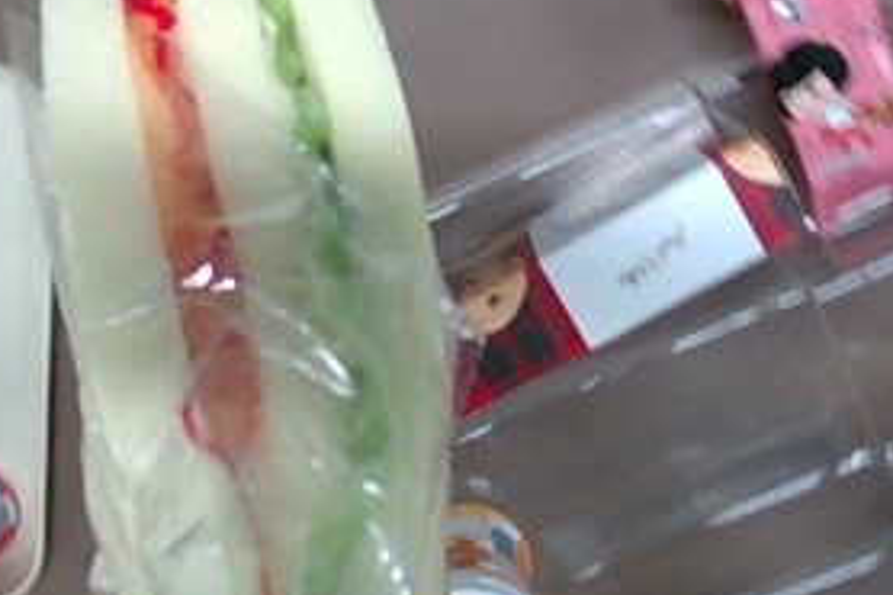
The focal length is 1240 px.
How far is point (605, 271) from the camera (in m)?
0.459
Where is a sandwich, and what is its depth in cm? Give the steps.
Position in the image: (252, 294)
Edges: (72, 351), (444, 299)
Size in pixels = √((444 - 72)² + (351 - 299)²) = 376 px
Actual size ≈ 4.6 cm
Depth = focal length · actual size / size in pixels = 1240 · 4.6 / 376 = 15.2 cm
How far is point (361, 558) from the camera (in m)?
0.138
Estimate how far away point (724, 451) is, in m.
0.574
